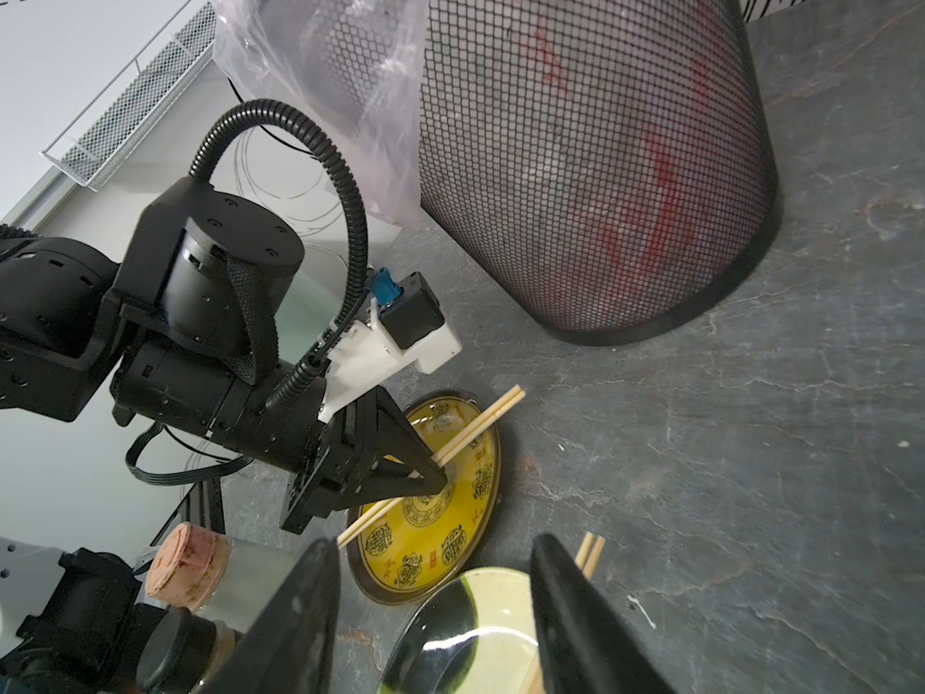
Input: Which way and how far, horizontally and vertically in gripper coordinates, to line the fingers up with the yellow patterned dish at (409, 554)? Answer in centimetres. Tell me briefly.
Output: Shift 1.8 cm to the left and 18.7 cm down.
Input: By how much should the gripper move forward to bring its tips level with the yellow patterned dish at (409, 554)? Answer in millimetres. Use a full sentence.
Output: Along the tool axis, the yellow patterned dish at (409, 554) sits beyond the tool tip by 134 mm.
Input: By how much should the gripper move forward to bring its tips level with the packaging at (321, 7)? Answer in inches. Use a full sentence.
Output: The gripper's remaining advance to be level with the packaging at (321, 7) is 4.8 in.
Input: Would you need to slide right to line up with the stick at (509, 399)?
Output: yes
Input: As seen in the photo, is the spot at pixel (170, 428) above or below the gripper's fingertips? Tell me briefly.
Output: In the photo, the spot at pixel (170, 428) is above the gripper's fingertips.
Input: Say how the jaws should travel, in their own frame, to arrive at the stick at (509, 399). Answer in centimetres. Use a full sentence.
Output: Go 5.1 cm to the right, 9.1 cm down and 17.4 cm forward.
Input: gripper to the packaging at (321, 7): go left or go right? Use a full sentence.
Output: To grasp the packaging at (321, 7), the jaws have to slide left.
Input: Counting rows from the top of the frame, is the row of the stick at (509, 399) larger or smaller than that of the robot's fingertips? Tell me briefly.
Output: The row number is smaller for the stick at (509, 399).
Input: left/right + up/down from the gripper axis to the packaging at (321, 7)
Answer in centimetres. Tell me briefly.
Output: It's 4.3 cm to the left and 11.3 cm up.
